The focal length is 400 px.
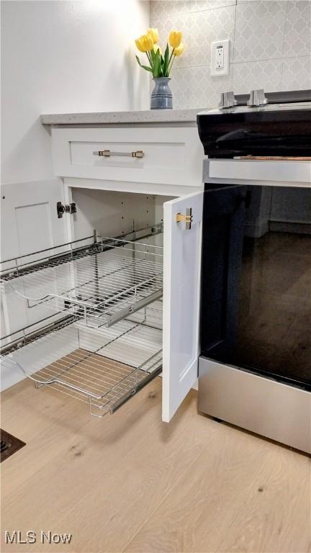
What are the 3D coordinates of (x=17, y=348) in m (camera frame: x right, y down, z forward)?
(-0.49, 0.26, 1.42)

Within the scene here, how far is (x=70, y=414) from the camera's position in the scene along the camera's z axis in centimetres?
134

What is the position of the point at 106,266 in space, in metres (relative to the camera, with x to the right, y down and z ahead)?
(-0.21, -0.05, 1.72)

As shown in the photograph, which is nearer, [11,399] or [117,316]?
[117,316]

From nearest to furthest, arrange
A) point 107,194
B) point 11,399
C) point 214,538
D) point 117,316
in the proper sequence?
point 214,538 < point 117,316 < point 11,399 < point 107,194

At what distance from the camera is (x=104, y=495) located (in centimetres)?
103

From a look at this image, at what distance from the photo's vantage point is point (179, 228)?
3.06 feet

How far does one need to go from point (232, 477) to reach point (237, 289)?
51cm

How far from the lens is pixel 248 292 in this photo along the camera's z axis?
1.10 m

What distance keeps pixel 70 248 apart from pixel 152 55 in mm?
883

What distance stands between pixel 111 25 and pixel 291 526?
188 cm

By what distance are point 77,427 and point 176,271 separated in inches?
26.2

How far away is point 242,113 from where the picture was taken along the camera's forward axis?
3.12 feet

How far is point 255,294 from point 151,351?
1.99 ft

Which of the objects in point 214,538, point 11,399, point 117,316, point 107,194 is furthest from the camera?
point 107,194

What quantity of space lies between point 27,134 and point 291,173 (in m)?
0.91

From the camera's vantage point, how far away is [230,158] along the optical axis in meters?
1.03

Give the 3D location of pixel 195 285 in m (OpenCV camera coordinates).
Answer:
(0.12, 0.03, 1.14)

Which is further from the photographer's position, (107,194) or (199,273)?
(107,194)

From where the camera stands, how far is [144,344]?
5.21 feet

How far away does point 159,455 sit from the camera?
1160 millimetres

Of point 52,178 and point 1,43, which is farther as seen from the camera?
point 52,178

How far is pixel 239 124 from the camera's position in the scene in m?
0.96
